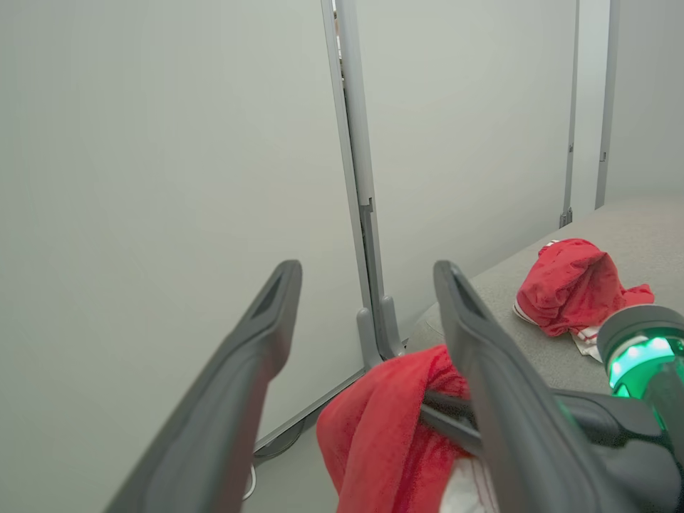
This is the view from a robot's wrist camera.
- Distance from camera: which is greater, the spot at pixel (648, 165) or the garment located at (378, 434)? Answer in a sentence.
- For the spot at pixel (648, 165) versus the garment located at (378, 434), the deeper object is the spot at pixel (648, 165).
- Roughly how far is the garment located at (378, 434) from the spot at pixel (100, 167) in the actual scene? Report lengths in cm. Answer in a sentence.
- In the real scene, the garment located at (378, 434) and the spot at pixel (100, 167) are separated by 55.9cm, point to point.
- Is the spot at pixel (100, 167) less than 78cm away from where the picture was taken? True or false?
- true
